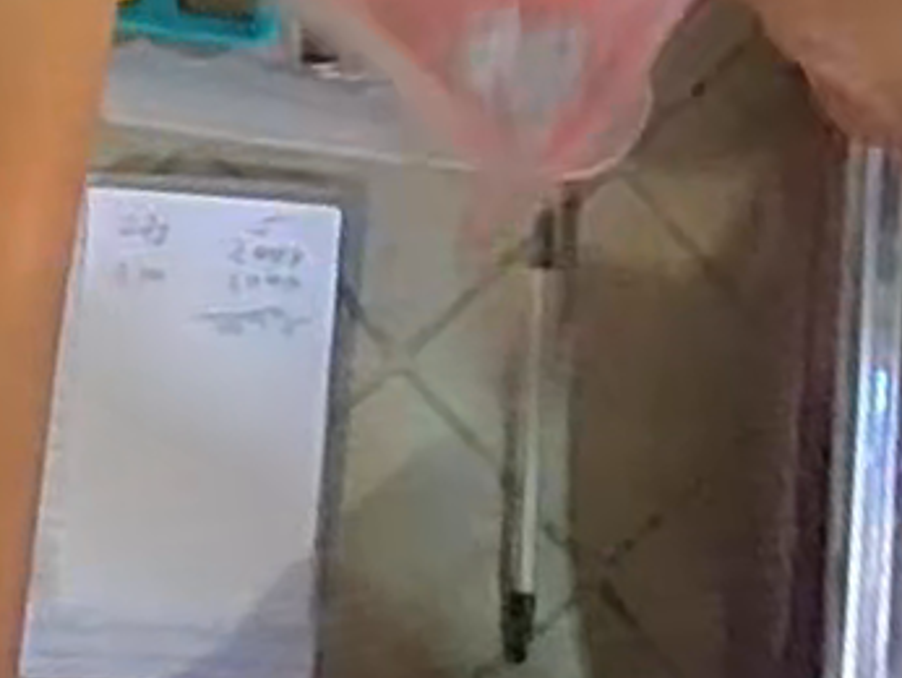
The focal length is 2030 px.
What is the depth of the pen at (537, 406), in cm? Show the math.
Edge pixels: (552, 204), (510, 669)
Actual size parallel to the image plane ≈ 14.3 cm
Apparent size = √((552 − 510)² + (669 − 204)²) = 467 px
Depth = focal length × actual size / apparent size = 2030 × 14.3 / 467 = 62.2 cm
